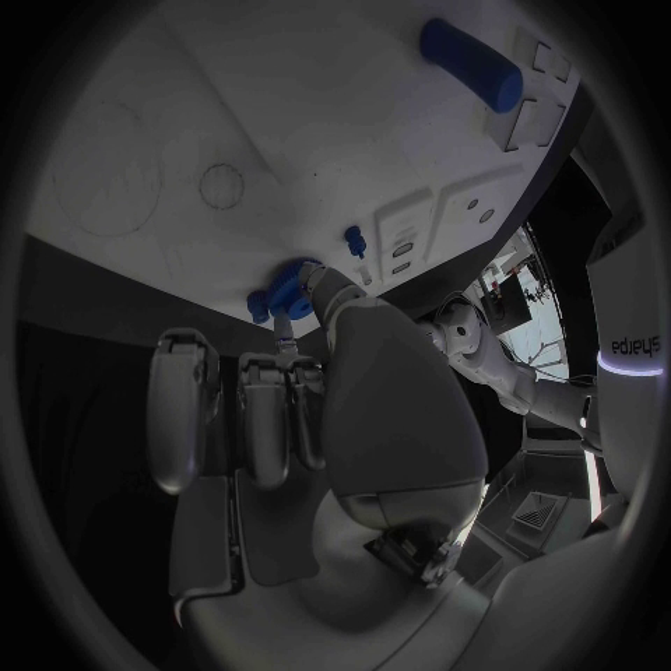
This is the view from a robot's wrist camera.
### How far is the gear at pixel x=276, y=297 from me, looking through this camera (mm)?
156

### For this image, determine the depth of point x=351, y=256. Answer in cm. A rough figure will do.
18

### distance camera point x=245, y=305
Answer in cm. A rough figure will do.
18

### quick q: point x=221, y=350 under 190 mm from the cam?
Nope.

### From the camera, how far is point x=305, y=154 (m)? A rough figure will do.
0.07

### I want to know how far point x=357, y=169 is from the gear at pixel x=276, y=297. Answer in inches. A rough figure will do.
4

